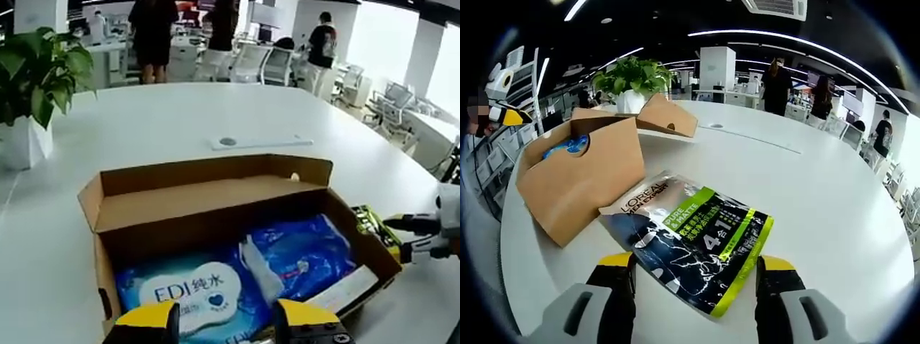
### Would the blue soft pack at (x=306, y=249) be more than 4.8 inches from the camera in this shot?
yes

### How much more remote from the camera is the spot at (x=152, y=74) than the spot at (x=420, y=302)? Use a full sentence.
Measured from the camera, the spot at (x=152, y=74) sits behind the spot at (x=420, y=302) by 96.4 inches.

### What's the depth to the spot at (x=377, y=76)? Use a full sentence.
The estimated depth of the spot at (x=377, y=76) from the camera is 168.9 inches.

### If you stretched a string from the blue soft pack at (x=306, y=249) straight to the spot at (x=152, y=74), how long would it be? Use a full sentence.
As the crow flies, the blue soft pack at (x=306, y=249) to the spot at (x=152, y=74) is 116.0 inches.

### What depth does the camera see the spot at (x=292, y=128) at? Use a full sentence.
Relative to the camera, the spot at (x=292, y=128) sits at a depth of 28.2 inches.

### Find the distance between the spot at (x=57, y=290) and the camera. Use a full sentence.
The spot at (x=57, y=290) appears at a camera distance of 8.5 inches.

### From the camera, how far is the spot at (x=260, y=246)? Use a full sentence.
Measured from the camera, the spot at (x=260, y=246) is 10.0 inches away.

